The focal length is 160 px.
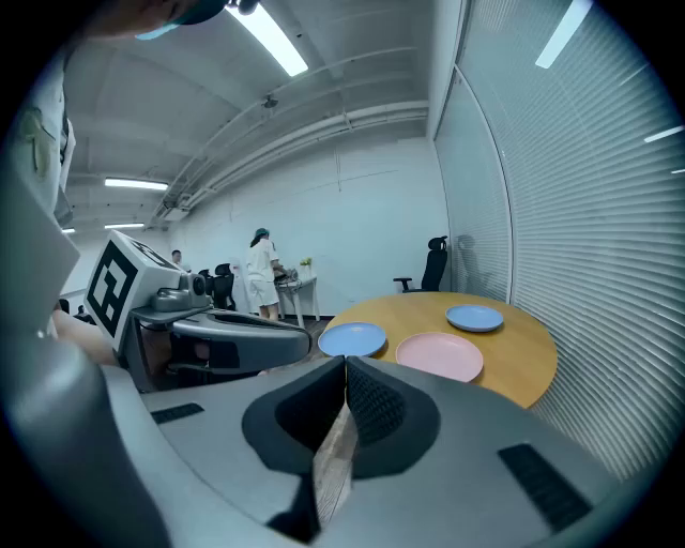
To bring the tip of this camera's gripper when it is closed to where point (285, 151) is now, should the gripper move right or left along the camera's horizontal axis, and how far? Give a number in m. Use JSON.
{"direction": "left", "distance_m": 0.919}

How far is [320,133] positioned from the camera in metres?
1.80

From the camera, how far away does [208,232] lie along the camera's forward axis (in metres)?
3.36

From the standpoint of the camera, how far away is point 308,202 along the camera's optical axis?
98.78 inches

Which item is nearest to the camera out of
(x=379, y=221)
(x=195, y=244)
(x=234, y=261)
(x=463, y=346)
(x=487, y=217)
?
(x=463, y=346)

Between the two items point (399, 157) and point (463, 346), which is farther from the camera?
point (399, 157)

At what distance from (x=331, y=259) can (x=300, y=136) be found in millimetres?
1904

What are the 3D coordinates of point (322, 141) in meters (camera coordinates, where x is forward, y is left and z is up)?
(2.288, 0.374, 2.319)

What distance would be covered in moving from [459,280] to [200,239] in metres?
5.65

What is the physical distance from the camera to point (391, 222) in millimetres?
2198

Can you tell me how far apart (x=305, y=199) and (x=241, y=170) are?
4.351 ft

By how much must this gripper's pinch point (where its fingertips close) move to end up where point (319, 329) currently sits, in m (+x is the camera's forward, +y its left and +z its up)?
(2.341, 0.384, -0.751)

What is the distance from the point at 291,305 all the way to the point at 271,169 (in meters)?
2.65

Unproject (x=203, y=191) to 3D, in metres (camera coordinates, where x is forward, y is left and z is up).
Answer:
(2.573, 2.998, 1.846)

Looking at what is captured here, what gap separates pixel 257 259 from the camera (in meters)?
1.82

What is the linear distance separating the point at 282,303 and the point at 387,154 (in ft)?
10.29

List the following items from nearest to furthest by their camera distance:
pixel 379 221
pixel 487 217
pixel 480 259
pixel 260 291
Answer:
1. pixel 487 217
2. pixel 480 259
3. pixel 260 291
4. pixel 379 221

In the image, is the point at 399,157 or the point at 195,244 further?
the point at 195,244

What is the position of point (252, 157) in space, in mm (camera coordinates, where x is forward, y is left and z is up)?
(2045, 1480, 1917)

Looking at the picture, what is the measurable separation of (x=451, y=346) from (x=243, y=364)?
23.85 inches

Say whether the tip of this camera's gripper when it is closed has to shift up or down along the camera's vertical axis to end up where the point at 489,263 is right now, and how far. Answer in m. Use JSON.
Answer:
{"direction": "up", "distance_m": 0.156}

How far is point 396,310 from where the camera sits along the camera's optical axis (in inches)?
34.15

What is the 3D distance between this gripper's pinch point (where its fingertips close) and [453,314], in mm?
790

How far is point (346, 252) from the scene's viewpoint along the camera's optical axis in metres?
2.45

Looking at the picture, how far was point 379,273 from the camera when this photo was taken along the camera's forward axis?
2.36m

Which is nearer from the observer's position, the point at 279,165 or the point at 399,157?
the point at 399,157

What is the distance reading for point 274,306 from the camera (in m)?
1.94
